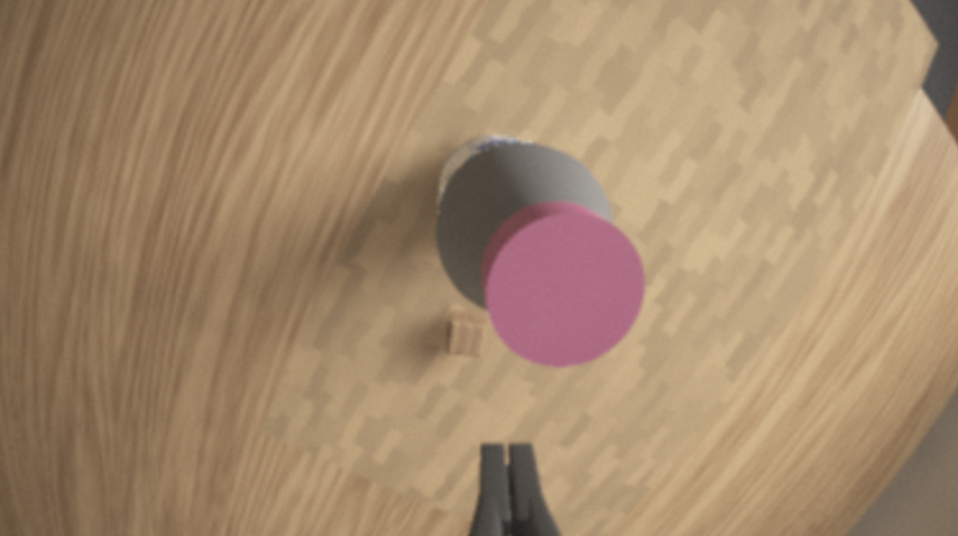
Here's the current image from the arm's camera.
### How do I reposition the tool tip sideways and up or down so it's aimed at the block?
left: 1.6 cm; up: 1.3 cm

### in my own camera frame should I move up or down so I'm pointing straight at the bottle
up

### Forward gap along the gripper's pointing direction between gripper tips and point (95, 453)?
12.3 cm

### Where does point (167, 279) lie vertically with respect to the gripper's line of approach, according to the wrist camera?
up: 4.3 cm

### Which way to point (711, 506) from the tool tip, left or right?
right

